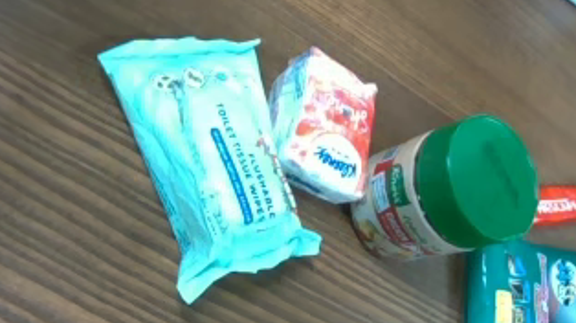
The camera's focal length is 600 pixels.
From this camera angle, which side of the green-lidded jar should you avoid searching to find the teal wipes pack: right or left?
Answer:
right
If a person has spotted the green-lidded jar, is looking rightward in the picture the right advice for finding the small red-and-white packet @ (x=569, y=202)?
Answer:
yes
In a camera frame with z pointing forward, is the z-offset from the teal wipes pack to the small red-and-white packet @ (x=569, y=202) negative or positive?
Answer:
positive
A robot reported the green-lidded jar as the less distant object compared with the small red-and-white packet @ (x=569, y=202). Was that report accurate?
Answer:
yes
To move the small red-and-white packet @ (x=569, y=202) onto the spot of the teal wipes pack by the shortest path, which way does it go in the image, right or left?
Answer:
left
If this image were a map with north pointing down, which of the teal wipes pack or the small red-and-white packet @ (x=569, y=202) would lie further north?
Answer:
the small red-and-white packet
